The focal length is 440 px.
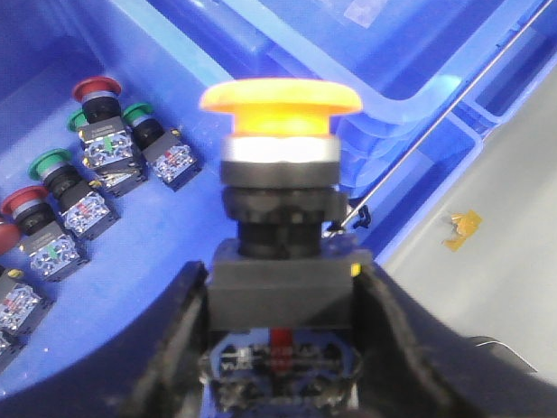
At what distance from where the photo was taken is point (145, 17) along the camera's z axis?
10.45 inches

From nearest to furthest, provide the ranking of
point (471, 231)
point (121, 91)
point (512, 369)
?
point (512, 369) → point (121, 91) → point (471, 231)

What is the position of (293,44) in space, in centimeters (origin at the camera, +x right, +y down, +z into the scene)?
(0.9, -9.9, 26.3)

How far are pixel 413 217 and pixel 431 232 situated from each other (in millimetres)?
425

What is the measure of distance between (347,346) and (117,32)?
0.289 m

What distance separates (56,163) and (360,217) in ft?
2.313

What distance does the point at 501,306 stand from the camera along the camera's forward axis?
1.161 m

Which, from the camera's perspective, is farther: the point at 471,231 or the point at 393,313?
the point at 471,231

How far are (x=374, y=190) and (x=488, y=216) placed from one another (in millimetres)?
963

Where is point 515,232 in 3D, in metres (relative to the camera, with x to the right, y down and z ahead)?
(0.646, 0.063, 1.223)

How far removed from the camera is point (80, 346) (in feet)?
1.198

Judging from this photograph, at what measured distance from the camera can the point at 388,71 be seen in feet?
1.480

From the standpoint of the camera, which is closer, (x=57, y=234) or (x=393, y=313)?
(x=393, y=313)

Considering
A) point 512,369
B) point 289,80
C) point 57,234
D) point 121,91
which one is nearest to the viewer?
point 512,369

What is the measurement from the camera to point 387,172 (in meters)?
0.407

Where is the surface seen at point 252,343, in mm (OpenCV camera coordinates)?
(-6, 30, 99)

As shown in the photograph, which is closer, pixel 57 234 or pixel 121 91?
pixel 57 234

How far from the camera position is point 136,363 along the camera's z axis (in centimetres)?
7.0

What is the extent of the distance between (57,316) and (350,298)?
34.4 centimetres

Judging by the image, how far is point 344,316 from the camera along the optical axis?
0.321 ft

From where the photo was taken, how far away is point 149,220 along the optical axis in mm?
393

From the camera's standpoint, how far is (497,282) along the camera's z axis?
1.183 meters

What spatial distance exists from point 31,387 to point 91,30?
1.175ft
